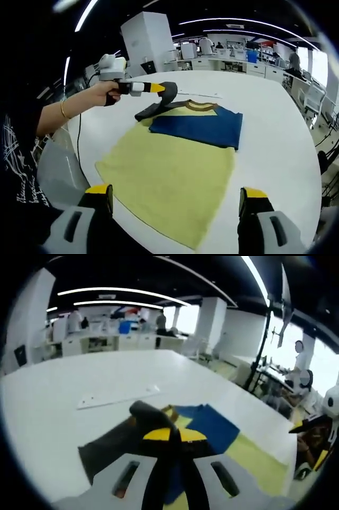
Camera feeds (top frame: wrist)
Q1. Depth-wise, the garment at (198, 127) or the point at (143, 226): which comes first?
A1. point at (143, 226)

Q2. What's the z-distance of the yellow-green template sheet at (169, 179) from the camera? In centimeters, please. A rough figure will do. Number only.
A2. 23

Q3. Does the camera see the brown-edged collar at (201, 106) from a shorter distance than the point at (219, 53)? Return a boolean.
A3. True

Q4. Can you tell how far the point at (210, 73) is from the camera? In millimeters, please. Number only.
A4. 815

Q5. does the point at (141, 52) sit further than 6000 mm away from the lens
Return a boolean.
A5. False

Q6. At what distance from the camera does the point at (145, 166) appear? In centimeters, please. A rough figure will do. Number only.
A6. 27

